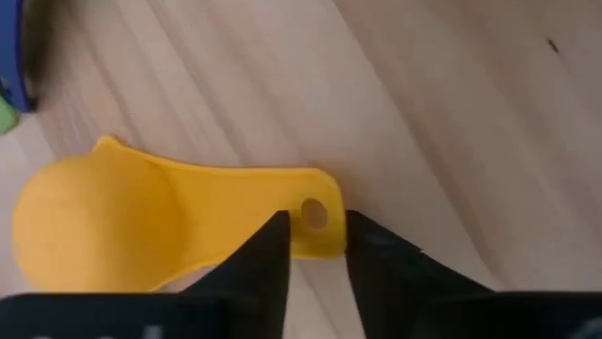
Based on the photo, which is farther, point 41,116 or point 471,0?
point 41,116

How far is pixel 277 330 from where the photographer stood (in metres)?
0.075

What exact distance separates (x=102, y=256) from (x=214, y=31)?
94 mm

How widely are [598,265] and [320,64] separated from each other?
3.97 inches

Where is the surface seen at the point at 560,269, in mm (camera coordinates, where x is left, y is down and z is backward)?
(-76, 29, -99)

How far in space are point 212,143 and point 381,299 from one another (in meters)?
0.087

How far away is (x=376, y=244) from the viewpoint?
8.1cm

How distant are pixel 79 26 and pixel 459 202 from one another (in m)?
0.175

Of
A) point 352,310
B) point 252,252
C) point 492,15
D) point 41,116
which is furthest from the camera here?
point 41,116

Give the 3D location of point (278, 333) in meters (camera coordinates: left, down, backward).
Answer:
(0.005, 0.038, -0.078)

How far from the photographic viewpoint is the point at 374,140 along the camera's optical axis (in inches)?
4.38

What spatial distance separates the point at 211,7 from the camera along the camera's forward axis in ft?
0.407

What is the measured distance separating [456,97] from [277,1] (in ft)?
0.222

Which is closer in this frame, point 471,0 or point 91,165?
point 471,0

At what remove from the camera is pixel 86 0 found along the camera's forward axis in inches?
5.67

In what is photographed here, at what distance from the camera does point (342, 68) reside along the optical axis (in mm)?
111

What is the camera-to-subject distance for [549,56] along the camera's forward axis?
0.303 feet

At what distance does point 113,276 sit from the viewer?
4.81 inches

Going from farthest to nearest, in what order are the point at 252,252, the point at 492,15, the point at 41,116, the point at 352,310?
the point at 41,116 > the point at 352,310 > the point at 492,15 > the point at 252,252

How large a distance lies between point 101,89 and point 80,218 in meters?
0.062

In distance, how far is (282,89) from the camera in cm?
12.0

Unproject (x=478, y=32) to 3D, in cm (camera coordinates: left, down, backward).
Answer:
(-5.1, -4.0, -9.7)

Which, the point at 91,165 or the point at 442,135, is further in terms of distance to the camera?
the point at 91,165
